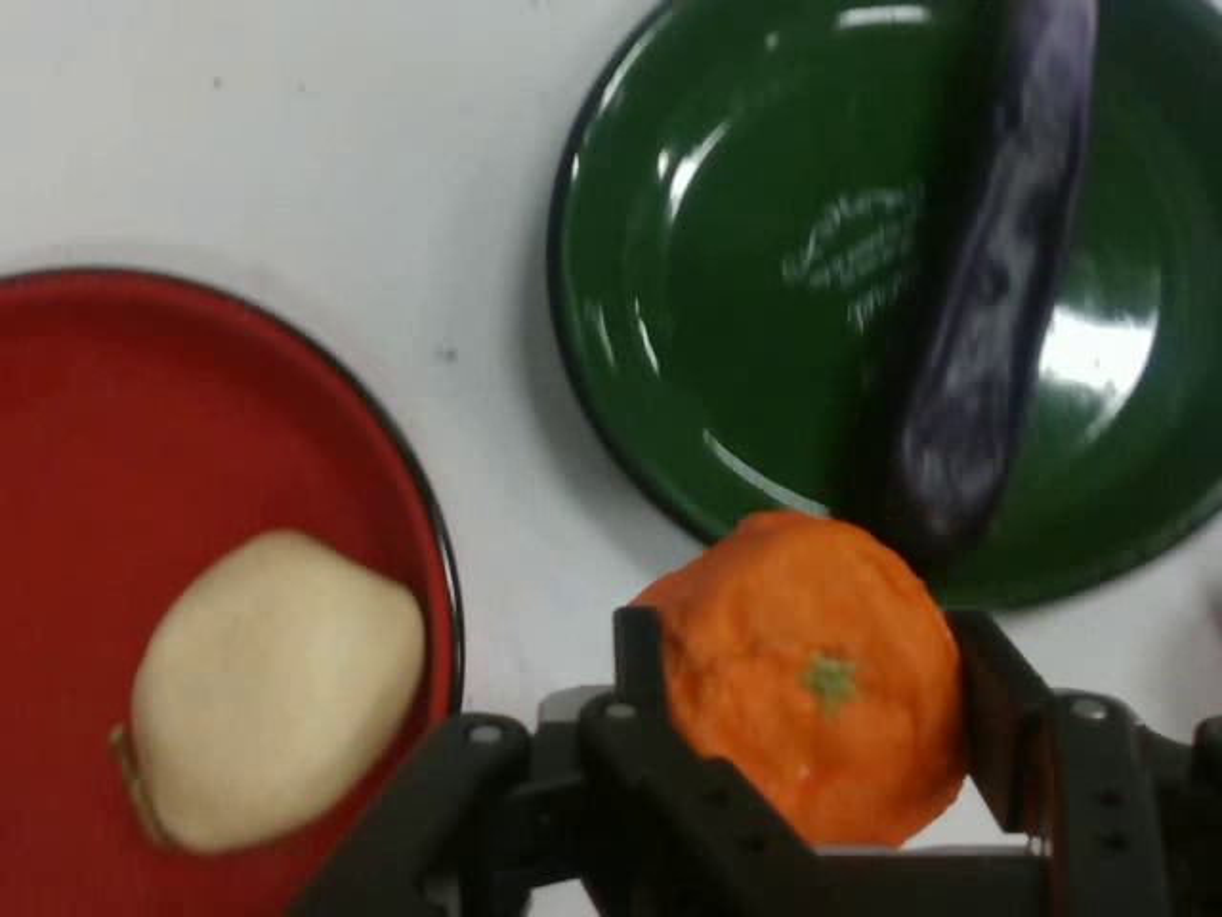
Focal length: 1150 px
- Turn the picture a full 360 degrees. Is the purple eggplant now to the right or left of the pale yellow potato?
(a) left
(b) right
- (b)
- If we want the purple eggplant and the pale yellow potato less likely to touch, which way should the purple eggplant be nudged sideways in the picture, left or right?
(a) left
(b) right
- (b)
